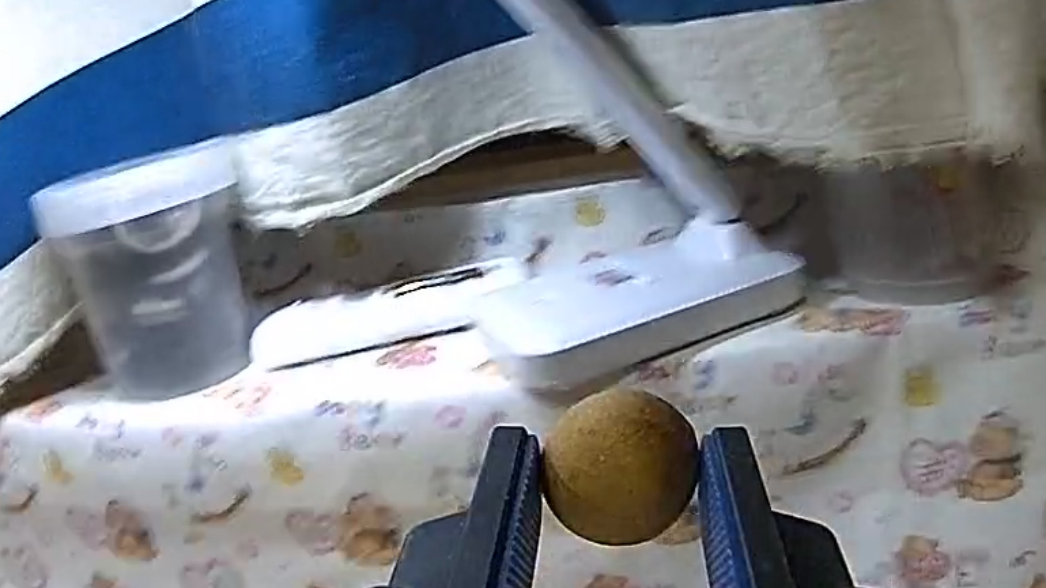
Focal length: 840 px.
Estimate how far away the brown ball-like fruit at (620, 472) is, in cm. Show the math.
True size ≈ 2.3 cm
Opposite edges: (620, 388), (620, 545)
Size in the image = 545 - 388 = 157 px
Depth = focal length × true size / size in the image = 840 × 2.3 / 157 = 12.3 cm
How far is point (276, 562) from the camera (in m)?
0.34
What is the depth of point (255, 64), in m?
0.34
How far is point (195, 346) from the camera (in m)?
0.35
